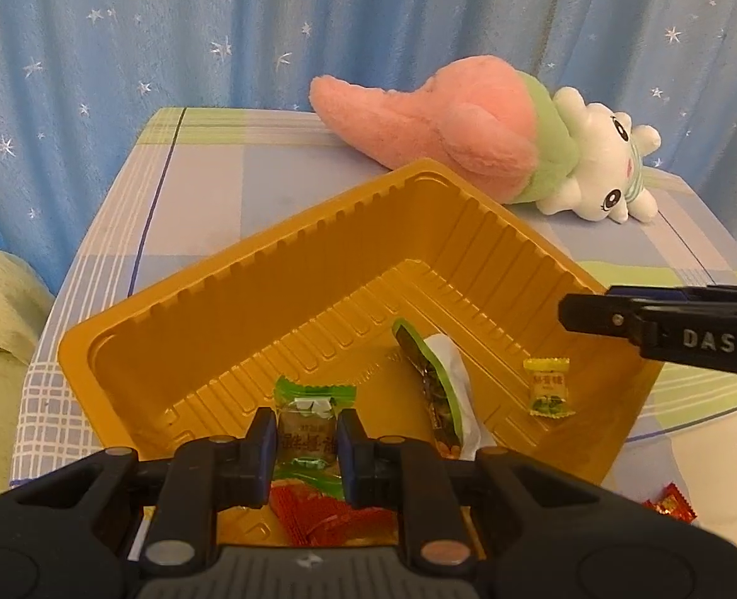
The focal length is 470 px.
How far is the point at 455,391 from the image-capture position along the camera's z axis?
0.25 metres

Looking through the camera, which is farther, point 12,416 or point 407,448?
point 12,416

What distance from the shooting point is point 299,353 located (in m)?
0.28

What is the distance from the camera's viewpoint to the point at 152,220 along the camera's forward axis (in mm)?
345

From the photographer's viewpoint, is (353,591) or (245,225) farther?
(245,225)

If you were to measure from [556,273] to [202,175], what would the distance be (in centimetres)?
31.0

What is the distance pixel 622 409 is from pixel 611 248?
27.3cm

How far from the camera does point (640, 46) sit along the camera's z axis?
54.5cm

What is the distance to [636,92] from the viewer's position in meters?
0.60

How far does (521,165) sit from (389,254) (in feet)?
0.42

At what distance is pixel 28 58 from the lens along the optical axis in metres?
0.43

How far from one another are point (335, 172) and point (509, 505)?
15.64 inches

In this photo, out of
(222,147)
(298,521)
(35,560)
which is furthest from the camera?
(222,147)

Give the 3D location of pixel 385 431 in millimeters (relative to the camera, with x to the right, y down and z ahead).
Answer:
(10, 74, 257)

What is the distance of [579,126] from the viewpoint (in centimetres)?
40.1

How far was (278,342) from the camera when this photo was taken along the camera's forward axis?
28.1 centimetres

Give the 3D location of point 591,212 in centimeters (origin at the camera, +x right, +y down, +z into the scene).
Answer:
(23.1, -8.8, 43.8)

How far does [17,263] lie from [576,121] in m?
0.76

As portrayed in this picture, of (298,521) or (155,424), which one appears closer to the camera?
(298,521)

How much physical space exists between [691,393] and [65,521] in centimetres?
42.3

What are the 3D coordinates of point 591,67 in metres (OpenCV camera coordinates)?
(0.356, -0.353, 0.605)

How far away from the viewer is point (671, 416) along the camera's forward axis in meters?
0.30

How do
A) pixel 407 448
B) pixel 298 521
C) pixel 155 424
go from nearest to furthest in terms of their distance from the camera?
1. pixel 407 448
2. pixel 298 521
3. pixel 155 424
